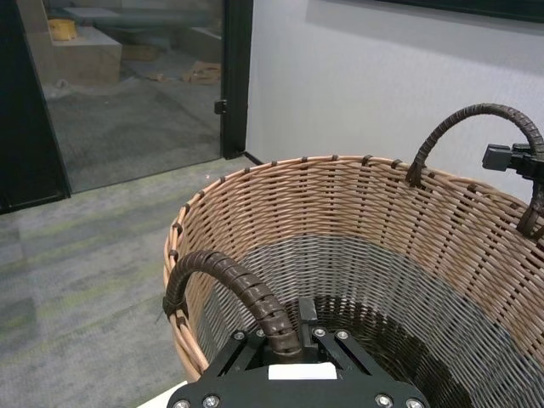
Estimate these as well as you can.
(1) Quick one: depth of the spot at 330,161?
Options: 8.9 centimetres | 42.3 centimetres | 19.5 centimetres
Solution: 42.3 centimetres
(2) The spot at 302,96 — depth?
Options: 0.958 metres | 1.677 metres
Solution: 1.677 metres
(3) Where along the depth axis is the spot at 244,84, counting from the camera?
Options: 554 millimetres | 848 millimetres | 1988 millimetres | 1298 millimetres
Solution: 1988 millimetres
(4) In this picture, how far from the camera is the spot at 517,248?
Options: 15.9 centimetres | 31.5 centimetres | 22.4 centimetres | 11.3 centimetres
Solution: 31.5 centimetres
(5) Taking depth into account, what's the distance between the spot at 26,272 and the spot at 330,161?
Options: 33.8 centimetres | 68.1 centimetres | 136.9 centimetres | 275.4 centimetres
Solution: 136.9 centimetres
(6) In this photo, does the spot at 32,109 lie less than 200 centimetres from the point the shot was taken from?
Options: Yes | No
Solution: Yes
